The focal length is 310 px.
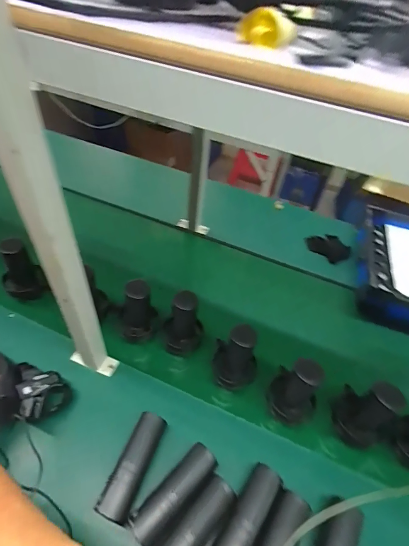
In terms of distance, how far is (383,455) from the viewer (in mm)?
623

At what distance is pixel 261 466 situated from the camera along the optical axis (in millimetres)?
540

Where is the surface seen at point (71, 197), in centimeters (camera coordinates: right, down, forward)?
(-48.9, -27.7, 112.2)

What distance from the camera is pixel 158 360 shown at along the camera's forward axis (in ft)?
2.54

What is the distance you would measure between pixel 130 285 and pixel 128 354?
23.2 centimetres

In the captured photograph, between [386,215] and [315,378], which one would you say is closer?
[315,378]

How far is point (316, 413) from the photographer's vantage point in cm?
65.2

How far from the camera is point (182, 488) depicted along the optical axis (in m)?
0.51

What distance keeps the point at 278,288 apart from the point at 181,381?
1.351ft

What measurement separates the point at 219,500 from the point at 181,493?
6.3cm

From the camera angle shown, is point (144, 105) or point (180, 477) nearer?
point (144, 105)

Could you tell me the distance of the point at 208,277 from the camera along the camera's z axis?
94.7cm

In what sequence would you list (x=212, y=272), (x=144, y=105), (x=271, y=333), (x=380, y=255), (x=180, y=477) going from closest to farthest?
(x=144, y=105)
(x=180, y=477)
(x=271, y=333)
(x=212, y=272)
(x=380, y=255)

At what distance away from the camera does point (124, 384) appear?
2.204 ft

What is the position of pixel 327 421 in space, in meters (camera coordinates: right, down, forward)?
(0.258, 0.311, 0.637)

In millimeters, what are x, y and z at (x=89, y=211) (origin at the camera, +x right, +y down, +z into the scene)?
(-445, -237, 1183)

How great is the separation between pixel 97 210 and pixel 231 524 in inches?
41.49

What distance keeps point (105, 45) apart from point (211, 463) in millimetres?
604

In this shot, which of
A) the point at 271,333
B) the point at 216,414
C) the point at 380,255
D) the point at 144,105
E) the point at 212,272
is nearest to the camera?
the point at 144,105

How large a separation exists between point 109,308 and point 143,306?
0.09m

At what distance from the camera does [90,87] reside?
349 mm

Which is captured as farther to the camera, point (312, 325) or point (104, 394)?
point (312, 325)

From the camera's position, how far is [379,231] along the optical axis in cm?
110.3
